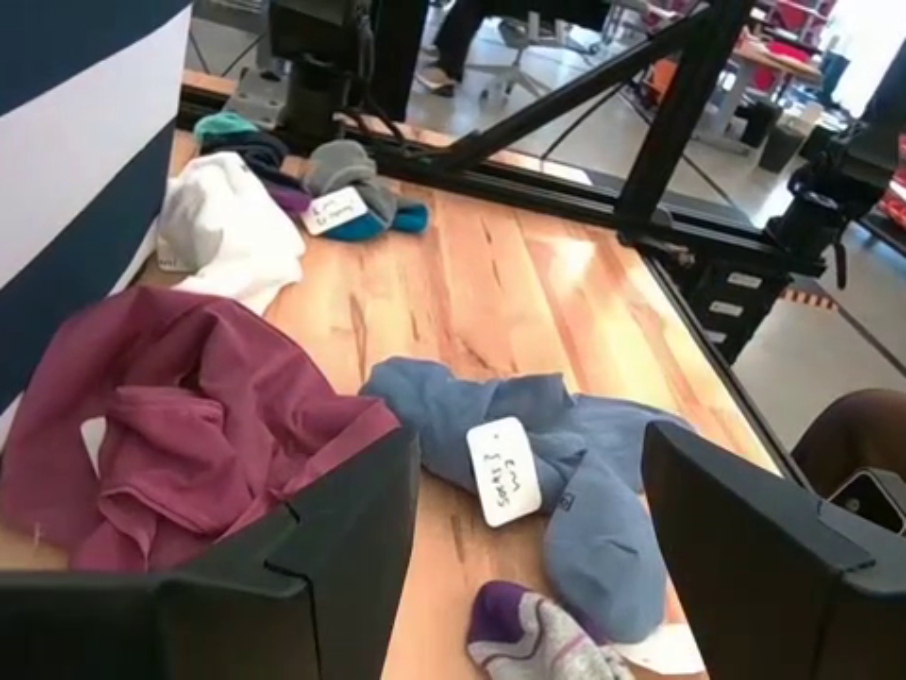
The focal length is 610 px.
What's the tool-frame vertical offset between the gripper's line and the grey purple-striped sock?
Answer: Estimate: 138 millimeters down.
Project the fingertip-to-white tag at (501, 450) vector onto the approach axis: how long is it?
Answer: Something like 186 millimeters.
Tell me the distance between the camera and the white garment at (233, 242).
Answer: Somewhere near 388 millimeters.
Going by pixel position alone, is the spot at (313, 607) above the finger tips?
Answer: No.
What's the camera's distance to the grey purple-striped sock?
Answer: 242 millimeters or so.
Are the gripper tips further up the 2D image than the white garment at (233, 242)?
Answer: No.
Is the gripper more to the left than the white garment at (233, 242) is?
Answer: No.
